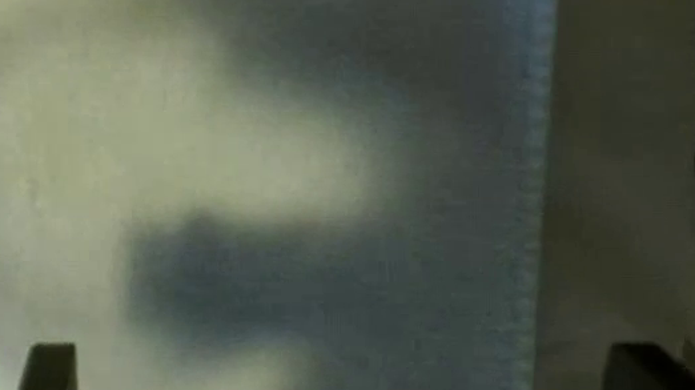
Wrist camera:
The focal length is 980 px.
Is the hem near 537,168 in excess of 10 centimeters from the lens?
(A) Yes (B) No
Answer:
(A)
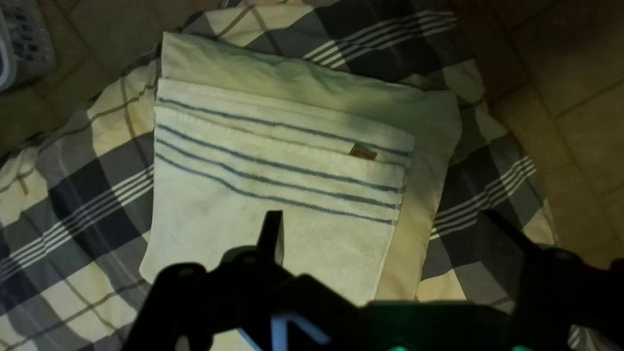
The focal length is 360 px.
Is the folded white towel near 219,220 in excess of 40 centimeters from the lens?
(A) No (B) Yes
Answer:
(B)
